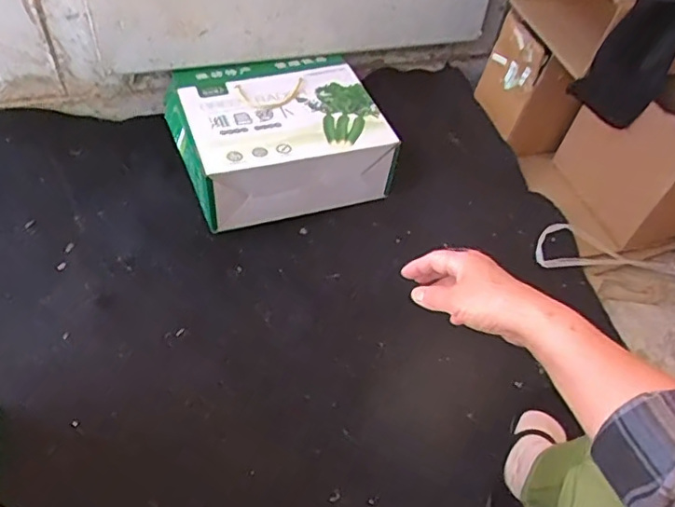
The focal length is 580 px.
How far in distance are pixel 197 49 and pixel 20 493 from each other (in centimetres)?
81.3

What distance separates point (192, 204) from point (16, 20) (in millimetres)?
446

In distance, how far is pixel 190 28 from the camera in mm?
1094

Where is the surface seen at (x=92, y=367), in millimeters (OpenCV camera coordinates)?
(-384, 179, 908)

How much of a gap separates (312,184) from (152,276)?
0.328 m

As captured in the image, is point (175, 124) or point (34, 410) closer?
point (34, 410)

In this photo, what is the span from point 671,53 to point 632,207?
0.278m

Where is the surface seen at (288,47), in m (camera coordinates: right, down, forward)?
(-0.100, -0.422, 1.187)

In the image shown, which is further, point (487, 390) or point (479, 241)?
point (479, 241)

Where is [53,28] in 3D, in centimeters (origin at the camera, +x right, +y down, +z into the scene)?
(-52.1, -41.3, 106.1)

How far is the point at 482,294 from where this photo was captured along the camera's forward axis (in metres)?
0.477

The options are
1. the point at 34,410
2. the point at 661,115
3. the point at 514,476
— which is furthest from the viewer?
the point at 661,115

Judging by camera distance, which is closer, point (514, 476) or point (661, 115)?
point (514, 476)

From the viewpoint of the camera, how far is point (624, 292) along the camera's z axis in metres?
1.094

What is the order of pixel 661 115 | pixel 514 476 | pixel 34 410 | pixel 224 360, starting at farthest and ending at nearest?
1. pixel 661 115
2. pixel 224 360
3. pixel 34 410
4. pixel 514 476

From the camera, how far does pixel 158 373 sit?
91.6cm

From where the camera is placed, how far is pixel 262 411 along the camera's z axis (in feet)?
2.891

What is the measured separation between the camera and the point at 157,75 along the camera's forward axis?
1.204 metres

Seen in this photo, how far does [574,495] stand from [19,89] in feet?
3.829

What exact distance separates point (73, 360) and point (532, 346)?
2.408ft

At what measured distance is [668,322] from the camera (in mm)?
1059

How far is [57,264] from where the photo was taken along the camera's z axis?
102.7 cm

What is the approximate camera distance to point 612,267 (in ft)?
3.686
